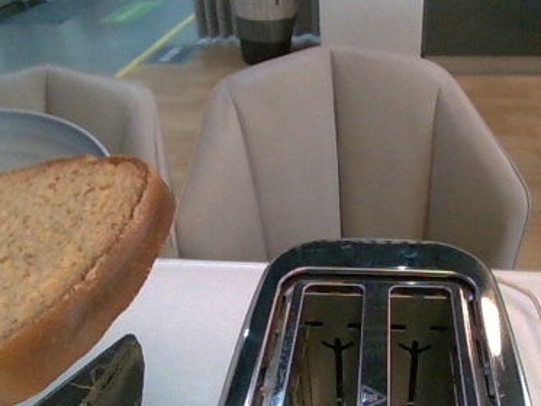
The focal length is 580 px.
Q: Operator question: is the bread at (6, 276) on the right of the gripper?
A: No
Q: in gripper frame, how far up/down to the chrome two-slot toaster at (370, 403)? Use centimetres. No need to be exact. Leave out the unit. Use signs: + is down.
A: 14
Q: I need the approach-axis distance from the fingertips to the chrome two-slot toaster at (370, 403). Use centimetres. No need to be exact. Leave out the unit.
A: 12
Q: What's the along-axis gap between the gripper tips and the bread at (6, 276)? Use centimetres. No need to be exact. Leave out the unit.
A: 8
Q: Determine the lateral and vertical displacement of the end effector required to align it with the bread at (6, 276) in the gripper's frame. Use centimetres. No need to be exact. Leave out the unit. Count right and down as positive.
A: -12, 4
